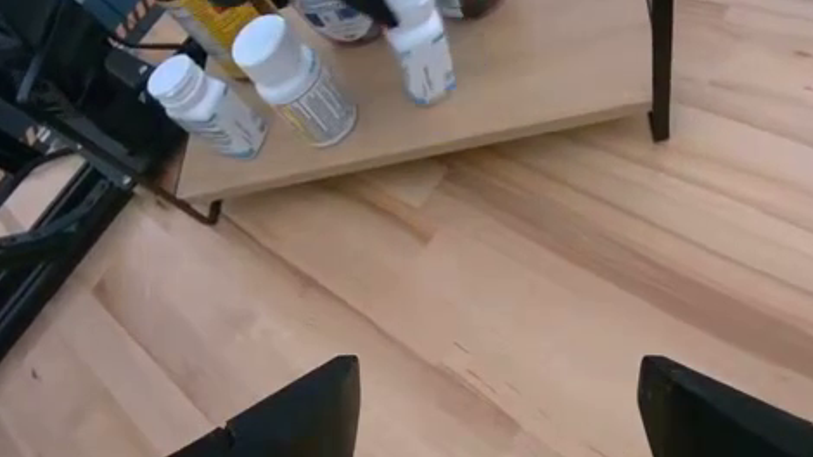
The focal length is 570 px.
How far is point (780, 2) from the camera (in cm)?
41.1
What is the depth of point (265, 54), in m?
0.369
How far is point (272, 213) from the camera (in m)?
0.504
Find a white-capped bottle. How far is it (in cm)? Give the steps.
Pixel: (416, 37)
Edge pixels: (389, 44), (442, 28)
Size in the image = √((442 - 389)² + (44 - 28)²) = 55 px
Real size ≈ 3.7 cm
Distance from the camera = focal length × real size / size in the image = 570 × 3.7 / 55 = 38.3 cm
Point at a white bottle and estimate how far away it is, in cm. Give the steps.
Pixel: (208, 111)
Edge pixels: (191, 132), (224, 85)
Size in the image = √((224 - 191)² + (132 - 85)²) = 57 px
Real size ≈ 4.5 cm
Distance from the camera = focal length × real size / size in the image = 570 × 4.5 / 57 = 45.0 cm
